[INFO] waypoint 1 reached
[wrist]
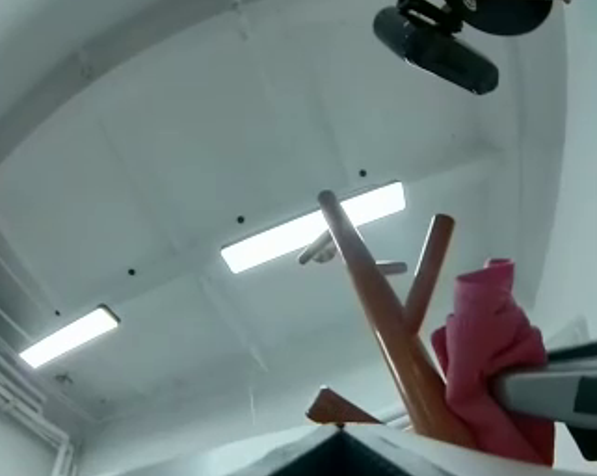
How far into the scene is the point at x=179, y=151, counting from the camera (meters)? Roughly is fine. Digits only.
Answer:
1.8
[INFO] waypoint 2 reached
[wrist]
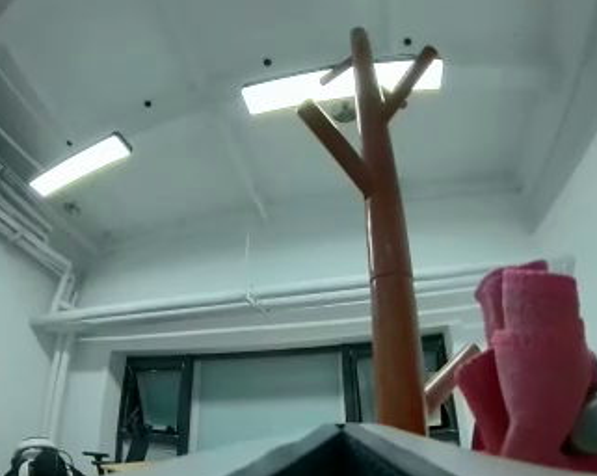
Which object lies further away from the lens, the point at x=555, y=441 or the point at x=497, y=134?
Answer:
point at x=497, y=134
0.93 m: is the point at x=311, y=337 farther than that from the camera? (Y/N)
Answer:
Y.
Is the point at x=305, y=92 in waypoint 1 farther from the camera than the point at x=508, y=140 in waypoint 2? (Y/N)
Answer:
N.
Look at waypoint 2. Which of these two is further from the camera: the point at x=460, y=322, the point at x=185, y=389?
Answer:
point at x=185, y=389
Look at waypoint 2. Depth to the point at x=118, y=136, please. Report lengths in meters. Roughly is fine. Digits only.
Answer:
1.9
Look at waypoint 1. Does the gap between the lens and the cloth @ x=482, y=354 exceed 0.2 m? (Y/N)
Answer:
N.
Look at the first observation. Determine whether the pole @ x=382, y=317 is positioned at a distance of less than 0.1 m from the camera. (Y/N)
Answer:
N.
